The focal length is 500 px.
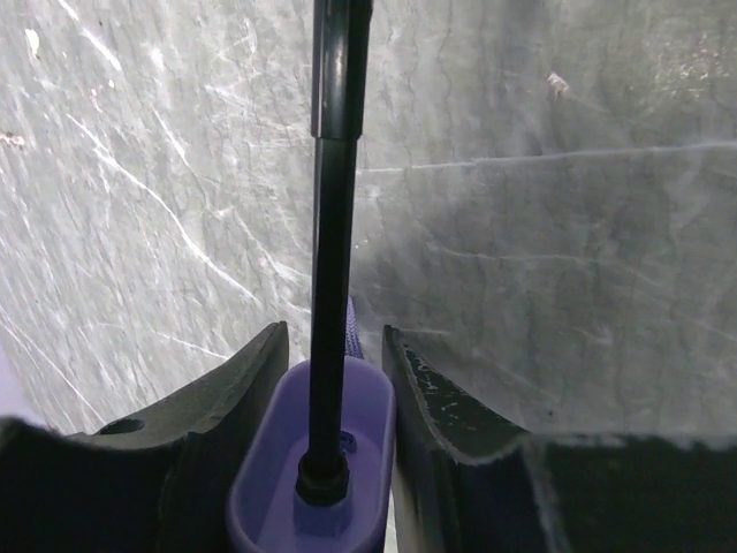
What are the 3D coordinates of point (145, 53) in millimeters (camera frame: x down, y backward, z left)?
(-79, -174, 79)

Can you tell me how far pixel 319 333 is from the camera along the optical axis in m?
0.090

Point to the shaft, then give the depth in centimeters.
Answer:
(334, 207), 8.0 centimeters

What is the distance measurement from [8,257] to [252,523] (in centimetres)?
36.3

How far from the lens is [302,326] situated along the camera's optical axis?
17.7 cm

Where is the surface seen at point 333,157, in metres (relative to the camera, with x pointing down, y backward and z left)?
(-0.018, -0.077, 0.005)

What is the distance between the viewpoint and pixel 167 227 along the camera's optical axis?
207mm

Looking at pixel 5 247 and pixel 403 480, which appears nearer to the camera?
pixel 403 480

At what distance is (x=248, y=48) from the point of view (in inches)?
5.67

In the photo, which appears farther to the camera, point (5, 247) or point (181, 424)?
point (5, 247)

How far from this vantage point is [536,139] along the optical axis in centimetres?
10.6

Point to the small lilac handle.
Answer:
(367, 406)

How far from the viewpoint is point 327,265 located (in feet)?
0.275

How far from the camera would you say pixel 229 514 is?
0.084 meters

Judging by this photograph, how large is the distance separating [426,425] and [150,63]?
0.163m

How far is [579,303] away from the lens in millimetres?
113

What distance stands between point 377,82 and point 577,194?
5.5cm

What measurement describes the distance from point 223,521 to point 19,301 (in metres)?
0.390

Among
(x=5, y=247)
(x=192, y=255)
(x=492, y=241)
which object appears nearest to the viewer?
(x=492, y=241)
